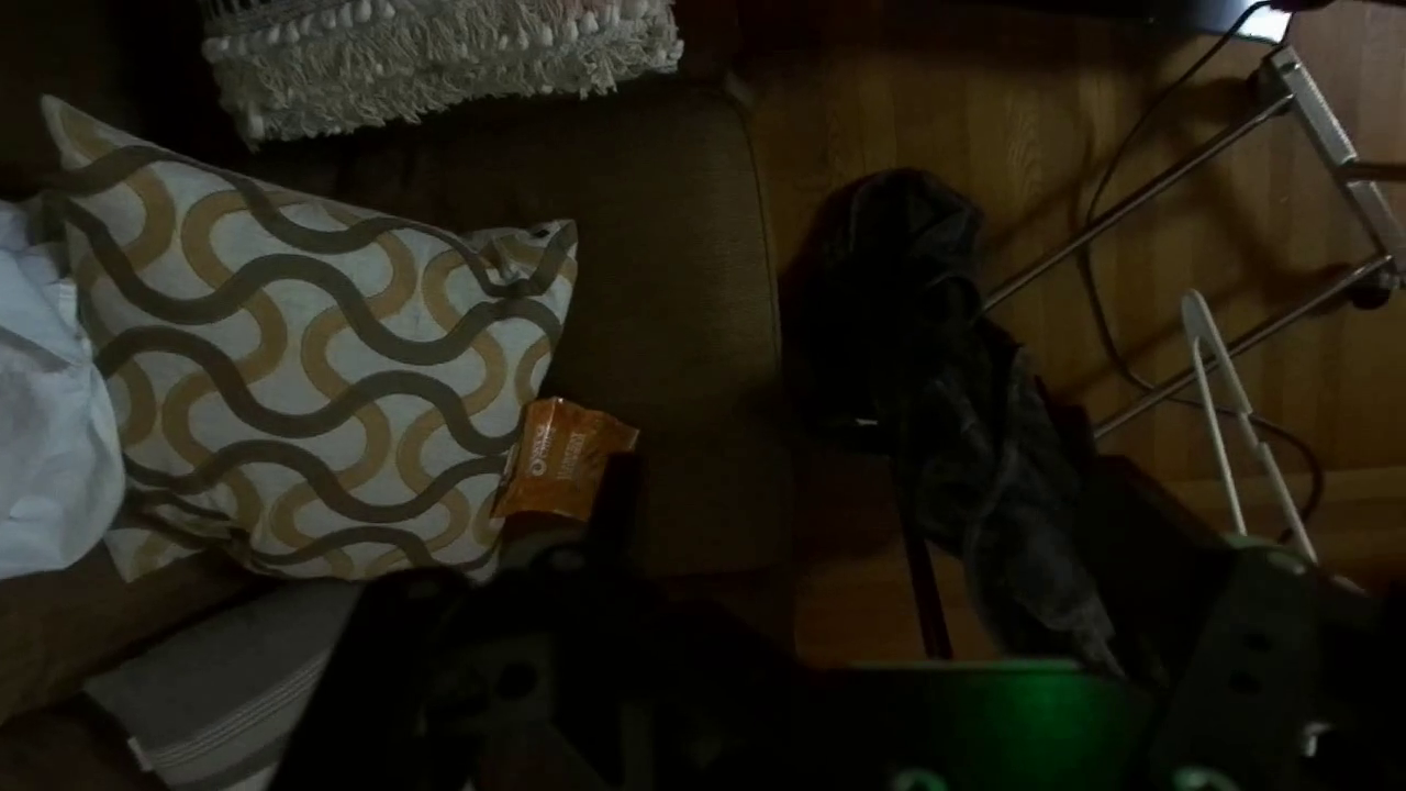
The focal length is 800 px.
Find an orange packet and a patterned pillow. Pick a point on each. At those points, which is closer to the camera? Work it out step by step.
Orange packet: pixel (566, 455), depth ≈ 86.3 cm
Patterned pillow: pixel (328, 364), depth ≈ 73.7 cm
Comparison: 73.7 < 86.3
Closer: patterned pillow
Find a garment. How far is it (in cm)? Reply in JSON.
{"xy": [979, 439], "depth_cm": 61.3}
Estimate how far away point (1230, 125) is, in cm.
106.4
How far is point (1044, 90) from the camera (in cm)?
114.9
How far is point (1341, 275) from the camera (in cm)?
108.7
